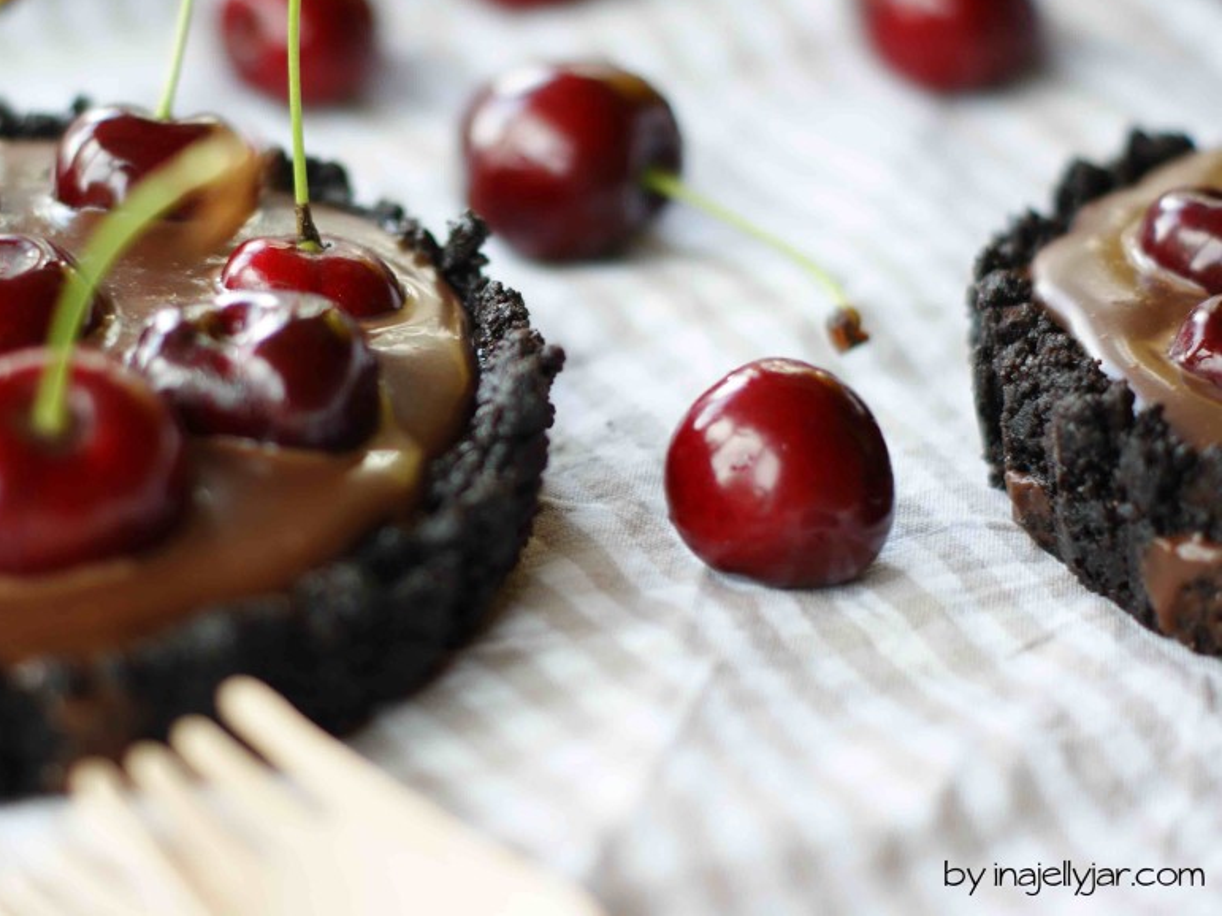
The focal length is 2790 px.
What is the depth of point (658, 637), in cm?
27.8
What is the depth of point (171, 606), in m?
0.247
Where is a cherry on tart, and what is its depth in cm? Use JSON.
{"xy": [62, 416], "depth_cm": 24.6}
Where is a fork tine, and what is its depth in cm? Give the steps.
Pixel: (316, 753)
Endpoints: (217, 693), (447, 831)
Size in pixels = √((447 − 217)² + (831 − 693)²) = 268 px
True size ≈ 2.3 cm
Depth = focal length × true size / size in pixels = 2790 × 2.3 / 268 = 23.9 cm
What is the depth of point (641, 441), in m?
0.322
